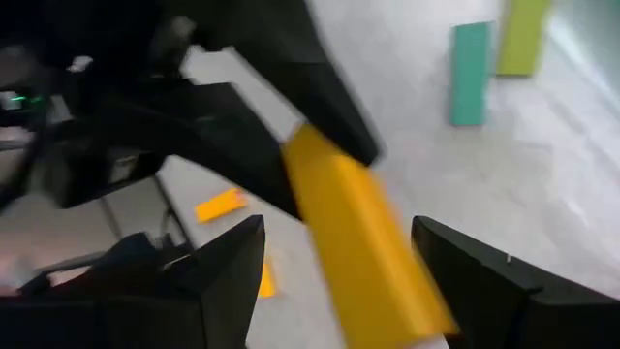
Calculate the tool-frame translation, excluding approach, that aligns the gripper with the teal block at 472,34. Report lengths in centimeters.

The gripper should go 11.2 cm to the right and 7.2 cm up.

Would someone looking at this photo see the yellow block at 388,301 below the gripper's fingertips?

Yes.

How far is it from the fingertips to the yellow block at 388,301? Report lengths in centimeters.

I estimate 4.3 cm.

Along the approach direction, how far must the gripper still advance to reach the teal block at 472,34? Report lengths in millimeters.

Approx. 160 mm.

